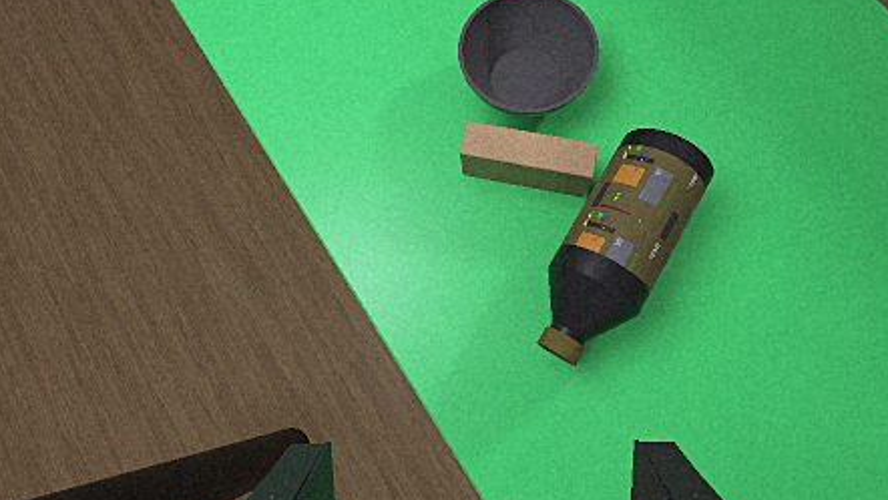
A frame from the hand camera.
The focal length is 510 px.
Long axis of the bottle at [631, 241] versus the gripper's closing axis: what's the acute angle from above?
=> About 58 degrees.
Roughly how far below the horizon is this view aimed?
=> About 75 degrees.
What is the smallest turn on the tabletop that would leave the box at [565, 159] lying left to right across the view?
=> About 13 degrees.
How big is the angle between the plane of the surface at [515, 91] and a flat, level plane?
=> About 0 degrees.
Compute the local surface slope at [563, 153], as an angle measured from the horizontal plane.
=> About 0 degrees.
